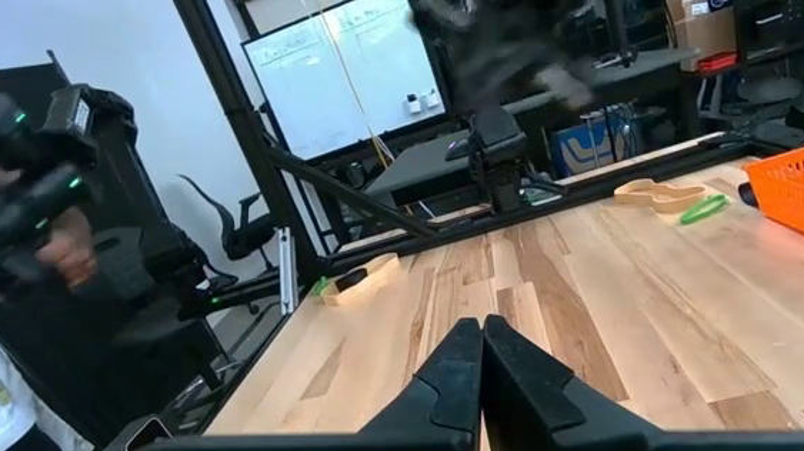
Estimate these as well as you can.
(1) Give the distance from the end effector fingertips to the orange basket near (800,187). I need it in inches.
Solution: 17.7 inches
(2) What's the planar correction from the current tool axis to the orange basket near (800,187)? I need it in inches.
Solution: 12.4 inches right, 1.2 inches down
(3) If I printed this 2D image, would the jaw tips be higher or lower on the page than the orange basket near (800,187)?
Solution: lower
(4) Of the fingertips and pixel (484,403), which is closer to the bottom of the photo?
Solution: pixel (484,403)
